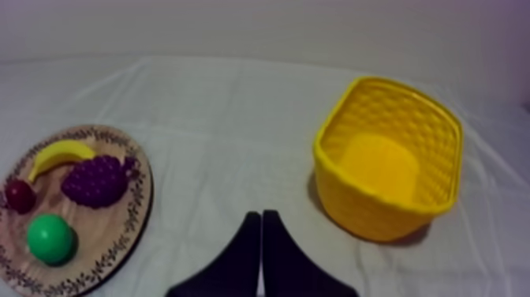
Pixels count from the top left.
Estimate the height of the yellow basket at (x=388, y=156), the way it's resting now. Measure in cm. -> 10.3cm
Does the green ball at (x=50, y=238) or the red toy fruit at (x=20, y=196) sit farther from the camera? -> the red toy fruit
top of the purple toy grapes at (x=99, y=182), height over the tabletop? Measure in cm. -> 5.3cm
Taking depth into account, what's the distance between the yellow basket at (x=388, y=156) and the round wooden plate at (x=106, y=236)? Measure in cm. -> 42.4cm
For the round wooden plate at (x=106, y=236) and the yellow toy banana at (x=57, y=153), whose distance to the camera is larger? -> the yellow toy banana
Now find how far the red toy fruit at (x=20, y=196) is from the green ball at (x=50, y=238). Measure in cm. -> 12.8cm
